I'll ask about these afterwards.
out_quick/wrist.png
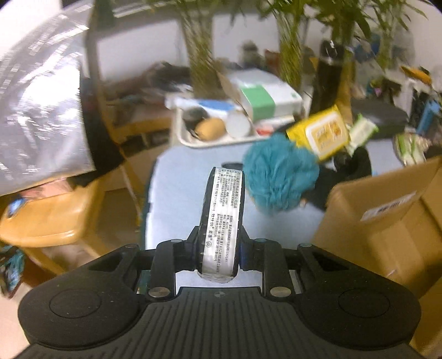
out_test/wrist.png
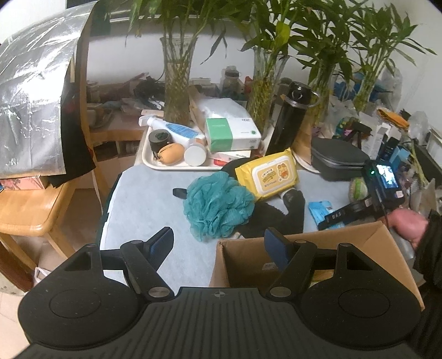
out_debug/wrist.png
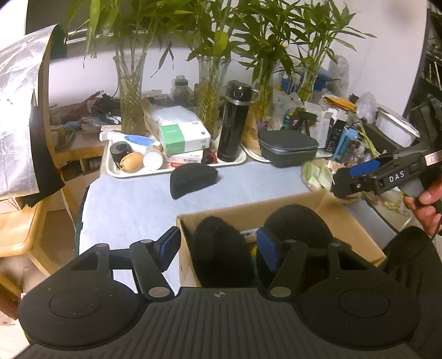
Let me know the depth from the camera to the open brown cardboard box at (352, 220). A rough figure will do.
The distance from the camera to the open brown cardboard box at (352, 220) comes out to 11 in.

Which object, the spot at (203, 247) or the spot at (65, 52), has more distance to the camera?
Given the spot at (203, 247) and the spot at (65, 52), the farther one from the lens is the spot at (65, 52).

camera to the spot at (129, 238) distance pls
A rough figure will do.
From the lens, the spot at (129, 238) is about 15 in away.

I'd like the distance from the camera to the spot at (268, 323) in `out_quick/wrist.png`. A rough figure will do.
The distance between the lens and the spot at (268, 323) in `out_quick/wrist.png` is 2 in.

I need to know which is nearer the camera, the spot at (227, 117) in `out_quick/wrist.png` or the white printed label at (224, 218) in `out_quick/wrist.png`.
For the spot at (227, 117) in `out_quick/wrist.png` versus the white printed label at (224, 218) in `out_quick/wrist.png`, closer to the camera is the white printed label at (224, 218) in `out_quick/wrist.png`.

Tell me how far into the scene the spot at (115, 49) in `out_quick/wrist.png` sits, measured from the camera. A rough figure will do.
Measured from the camera, the spot at (115, 49) in `out_quick/wrist.png` is 31 in away.

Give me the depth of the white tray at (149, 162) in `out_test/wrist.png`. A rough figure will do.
The white tray at (149, 162) in `out_test/wrist.png` is at a depth of 19 in.

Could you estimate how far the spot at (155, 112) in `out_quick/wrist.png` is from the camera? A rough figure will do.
The distance from the camera to the spot at (155, 112) in `out_quick/wrist.png` comes out to 30 in.

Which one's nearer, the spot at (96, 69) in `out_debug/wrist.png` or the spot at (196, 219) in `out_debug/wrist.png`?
Looking at the spot at (96, 69) in `out_debug/wrist.png` and the spot at (196, 219) in `out_debug/wrist.png`, what sits nearer the lens is the spot at (196, 219) in `out_debug/wrist.png`.

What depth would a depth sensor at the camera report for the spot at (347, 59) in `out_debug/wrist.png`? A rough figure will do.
Judging by eye, the spot at (347, 59) in `out_debug/wrist.png` is 43 in from the camera.

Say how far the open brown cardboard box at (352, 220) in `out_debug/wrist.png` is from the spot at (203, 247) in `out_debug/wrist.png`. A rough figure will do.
The actual distance between the open brown cardboard box at (352, 220) in `out_debug/wrist.png` and the spot at (203, 247) in `out_debug/wrist.png` is close to 10 in.

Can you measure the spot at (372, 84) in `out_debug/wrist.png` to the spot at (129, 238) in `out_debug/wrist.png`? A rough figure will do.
Going straight from the spot at (372, 84) in `out_debug/wrist.png` to the spot at (129, 238) in `out_debug/wrist.png` covers 64 in.

